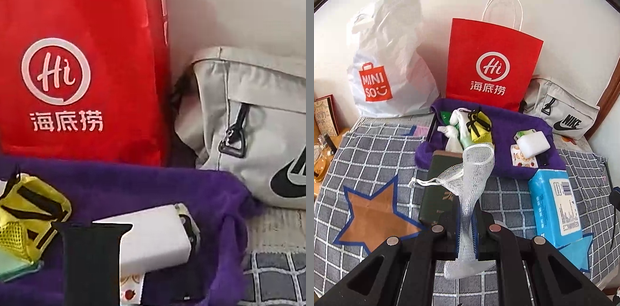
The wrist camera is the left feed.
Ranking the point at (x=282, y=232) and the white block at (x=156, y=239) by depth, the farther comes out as the point at (x=282, y=232).
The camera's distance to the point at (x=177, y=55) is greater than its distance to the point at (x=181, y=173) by 2.7 inches.
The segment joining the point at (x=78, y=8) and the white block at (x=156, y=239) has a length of 9.9 inches.
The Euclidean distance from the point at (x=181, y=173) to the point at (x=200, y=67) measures 5.0 inches.
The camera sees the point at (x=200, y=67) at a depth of 16.1 inches.
